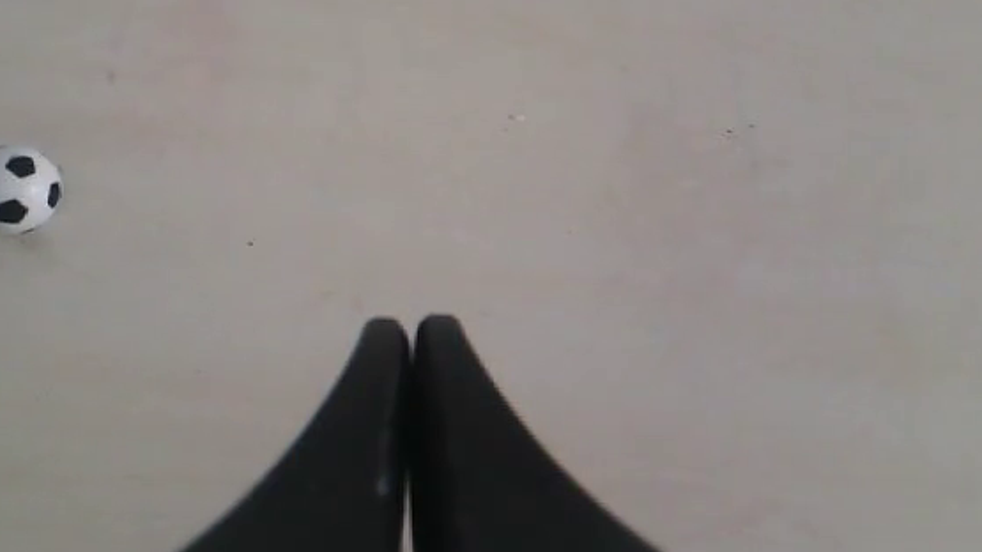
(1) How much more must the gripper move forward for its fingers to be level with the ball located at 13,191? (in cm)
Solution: 20.4 cm
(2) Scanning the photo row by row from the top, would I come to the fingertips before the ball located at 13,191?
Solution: no
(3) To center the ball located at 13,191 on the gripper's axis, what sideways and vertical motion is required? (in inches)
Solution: left by 5.9 in and down by 2.3 in
